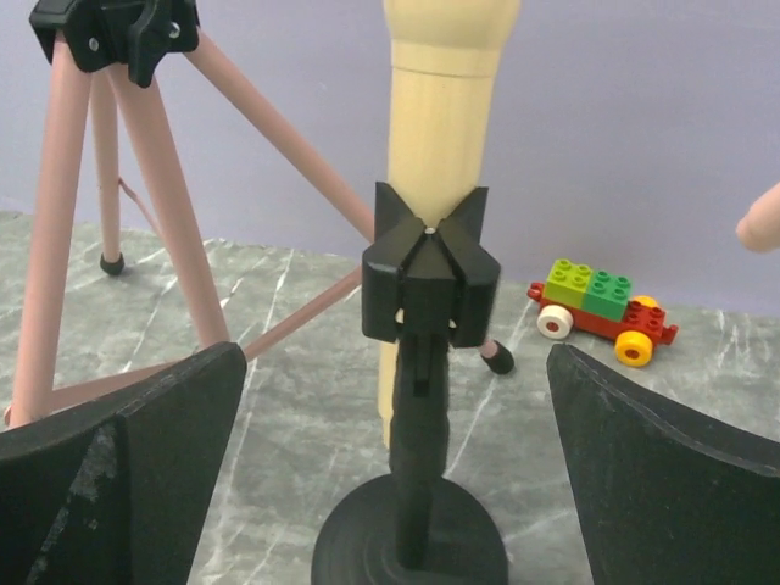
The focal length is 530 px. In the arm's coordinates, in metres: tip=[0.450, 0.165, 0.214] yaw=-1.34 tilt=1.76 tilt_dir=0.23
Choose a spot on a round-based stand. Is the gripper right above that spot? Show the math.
Round-based stand: pixel (355, 549)
Spot straight below the gripper: below the image
Offset right in the image ≈ -0.023 m
Offset up in the image ≈ 0.031 m
Image right, in the arm's axes = (cos(yaw), sin(yaw)) = (cos(-1.34), sin(-1.34)) = (0.229, -0.973)
Image up, in the arm's axes = (-sin(yaw), cos(yaw)) = (0.973, 0.229)
Move = offset right × image right + offset up × image up = -0.023 × (0.229, -0.973) + 0.031 × (0.973, 0.229) = (0.025, 0.029) m
Goal = tip + move = (0.450, 0.165) + (0.025, 0.029) = (0.475, 0.194) m
Length of the move = √(0.025² + 0.029²) = 0.038 m
Lined up (within 0.02 m)? 0.038 ≥ 0.02, so no
